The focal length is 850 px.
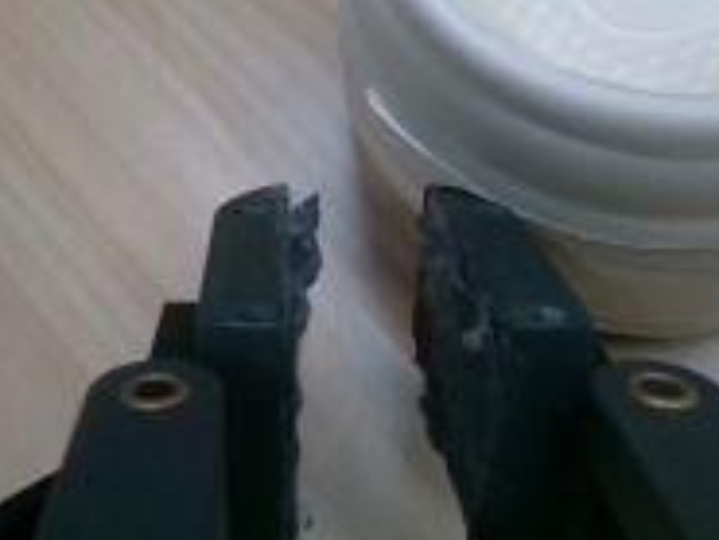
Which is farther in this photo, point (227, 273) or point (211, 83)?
point (211, 83)

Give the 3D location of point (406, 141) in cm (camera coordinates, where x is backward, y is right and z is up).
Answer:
(-9.9, 0.5, 1.5)

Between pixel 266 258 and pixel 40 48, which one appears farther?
pixel 40 48

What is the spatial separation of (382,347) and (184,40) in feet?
0.226

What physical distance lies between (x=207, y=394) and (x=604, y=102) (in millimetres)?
46

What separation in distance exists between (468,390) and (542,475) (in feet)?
0.036

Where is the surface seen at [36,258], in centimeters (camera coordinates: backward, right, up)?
(-13.7, -5.4, 0.2)

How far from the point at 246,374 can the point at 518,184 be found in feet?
0.122

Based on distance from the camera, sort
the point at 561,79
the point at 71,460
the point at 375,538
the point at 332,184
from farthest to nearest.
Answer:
the point at 332,184, the point at 375,538, the point at 561,79, the point at 71,460

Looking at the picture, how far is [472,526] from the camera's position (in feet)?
0.275

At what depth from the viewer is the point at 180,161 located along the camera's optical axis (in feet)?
0.467

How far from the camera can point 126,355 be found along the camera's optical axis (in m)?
0.130

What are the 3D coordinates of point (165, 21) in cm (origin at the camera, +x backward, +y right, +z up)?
(-15.4, -3.7, 4.7)

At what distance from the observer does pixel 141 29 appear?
0.153m

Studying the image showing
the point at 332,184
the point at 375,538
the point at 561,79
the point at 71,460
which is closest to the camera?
the point at 71,460

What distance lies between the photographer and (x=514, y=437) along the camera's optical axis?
0.079 meters

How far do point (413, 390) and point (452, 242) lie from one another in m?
0.041

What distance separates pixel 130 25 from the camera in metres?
0.154

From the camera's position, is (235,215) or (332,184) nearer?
(235,215)

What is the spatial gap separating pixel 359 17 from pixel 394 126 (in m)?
0.013

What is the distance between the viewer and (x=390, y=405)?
0.125 m

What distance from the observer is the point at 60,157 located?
0.144m

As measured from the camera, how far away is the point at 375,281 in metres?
0.132
